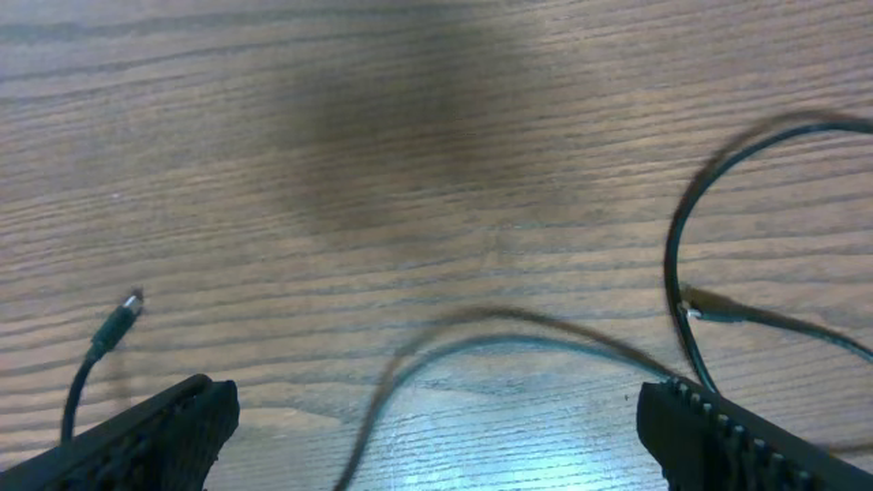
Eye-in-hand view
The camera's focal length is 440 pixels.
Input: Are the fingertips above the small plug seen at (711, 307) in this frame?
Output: No.
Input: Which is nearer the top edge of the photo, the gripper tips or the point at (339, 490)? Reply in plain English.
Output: The gripper tips are closer to the top edge than the point at (339, 490).
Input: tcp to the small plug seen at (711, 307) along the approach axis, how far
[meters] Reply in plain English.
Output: Along the gripper's pointing direction, the small plug seen at (711, 307) lies ahead of the fingertips by 0.109 m.
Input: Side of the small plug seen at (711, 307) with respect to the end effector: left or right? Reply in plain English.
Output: Measured against the claw, the small plug seen at (711, 307) lies right.
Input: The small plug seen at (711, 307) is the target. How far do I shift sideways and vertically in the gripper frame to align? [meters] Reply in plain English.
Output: To center the small plug seen at (711, 307) on the tool axis, the gripper moves 0.133 m to the right and 0.049 m down.
